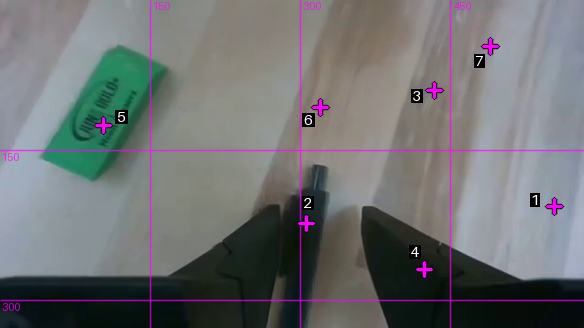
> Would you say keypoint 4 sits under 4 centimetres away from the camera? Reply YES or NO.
NO
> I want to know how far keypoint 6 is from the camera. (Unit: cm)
It's 12.0 centimetres away.
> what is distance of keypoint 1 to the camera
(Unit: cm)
The camera is 12.8 centimetres from keypoint 1.
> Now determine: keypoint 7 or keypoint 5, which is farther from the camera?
Keypoint 7 is deeper.
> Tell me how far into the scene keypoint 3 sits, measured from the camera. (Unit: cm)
The depth is 12.8 centimetres.
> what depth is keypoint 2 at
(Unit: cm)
Roughly 11.1 centimetres.
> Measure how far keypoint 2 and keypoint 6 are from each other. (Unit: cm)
I get 4.6 centimetres.
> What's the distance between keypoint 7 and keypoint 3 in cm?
~3.7 centimetres
